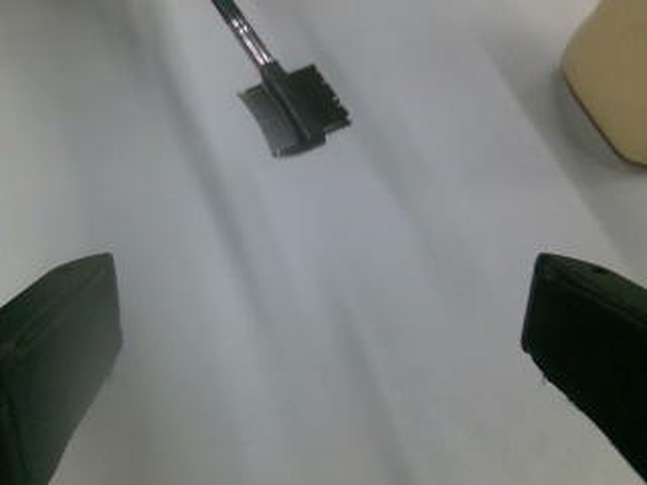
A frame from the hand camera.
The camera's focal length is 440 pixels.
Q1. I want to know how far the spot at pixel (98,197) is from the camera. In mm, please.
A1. Roughly 208 mm from the viewpoint.

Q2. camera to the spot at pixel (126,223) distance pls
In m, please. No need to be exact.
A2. Around 0.20 m.

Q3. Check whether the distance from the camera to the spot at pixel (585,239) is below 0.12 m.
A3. No.

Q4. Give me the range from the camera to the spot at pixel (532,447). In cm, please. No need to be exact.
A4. I'd estimate 18 cm.

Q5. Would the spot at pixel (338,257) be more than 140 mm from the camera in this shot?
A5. Yes.

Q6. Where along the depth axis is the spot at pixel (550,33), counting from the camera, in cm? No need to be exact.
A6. The spot at pixel (550,33) sits about 26 cm away.

